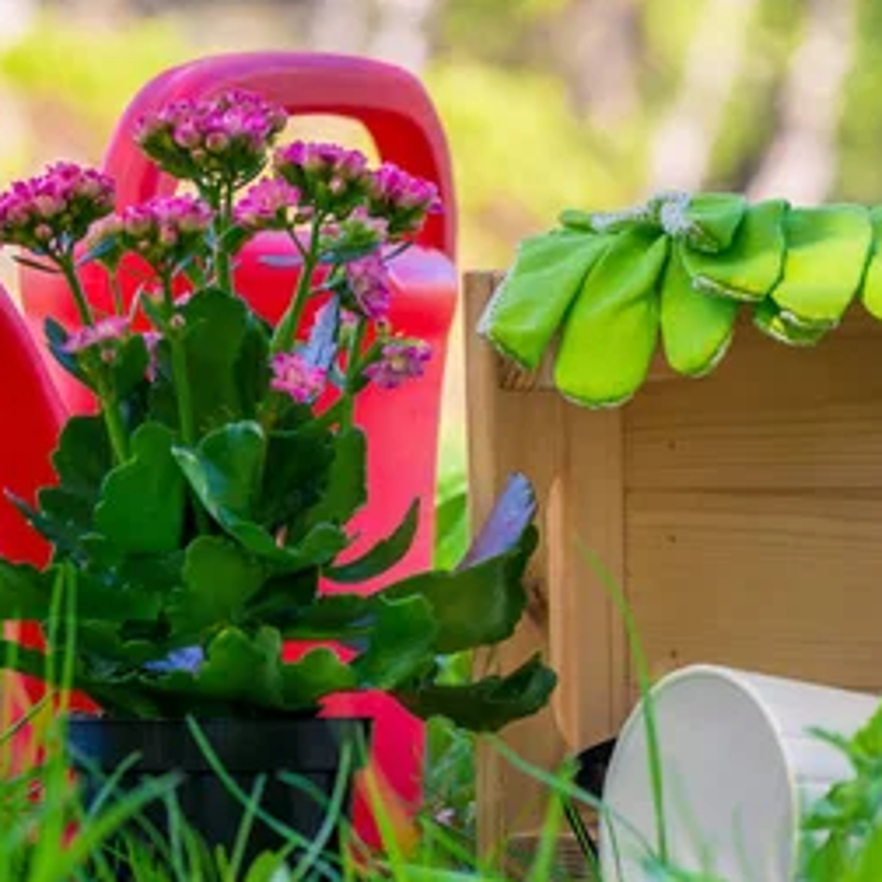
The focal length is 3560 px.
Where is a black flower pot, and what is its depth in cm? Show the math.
Position in the image: (225, 792)
Edge pixels: (75, 768), (348, 813)
Apparent span = √((348 − 75)² + (813 − 768)²) = 277 px
Physical span ≈ 9.8 cm
Depth = focal length × physical span ÷ apparent span = 3560 × 9.8 ÷ 277 = 125.9 cm
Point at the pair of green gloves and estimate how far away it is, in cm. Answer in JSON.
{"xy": [705, 285], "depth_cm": 133.7}
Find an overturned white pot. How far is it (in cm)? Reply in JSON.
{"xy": [761, 778], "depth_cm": 131.3}
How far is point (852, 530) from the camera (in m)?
1.542
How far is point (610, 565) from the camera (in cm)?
153.2
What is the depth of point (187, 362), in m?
1.271
